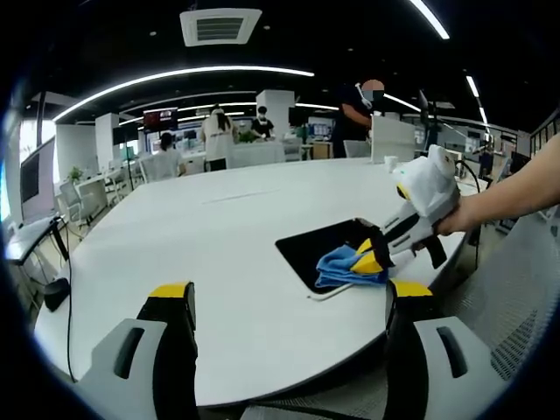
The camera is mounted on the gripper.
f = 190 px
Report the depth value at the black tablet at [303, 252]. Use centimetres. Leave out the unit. 32.3
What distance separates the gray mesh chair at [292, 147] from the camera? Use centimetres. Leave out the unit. 349.3
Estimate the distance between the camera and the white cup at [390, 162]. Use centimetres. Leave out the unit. 104.5
